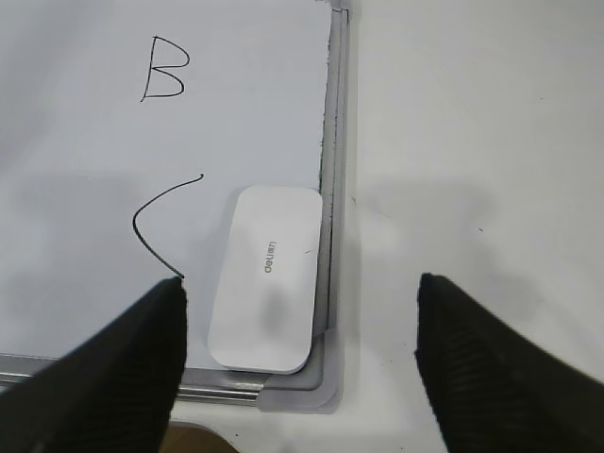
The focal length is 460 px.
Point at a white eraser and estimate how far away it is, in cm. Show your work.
Pixel: (267, 277)
Edges: (220, 274), (315, 282)
Size in the image = sqrt((315 - 220)^2 + (282 - 274)^2) = 95 px
True size: about 5.9 cm
Distance from the camera = focal length * true size / size in the image = 460 * 5.9 / 95 = 28.6 cm
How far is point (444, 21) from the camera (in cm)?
49.3
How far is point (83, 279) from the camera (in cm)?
32.4
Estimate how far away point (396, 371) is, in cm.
29.1
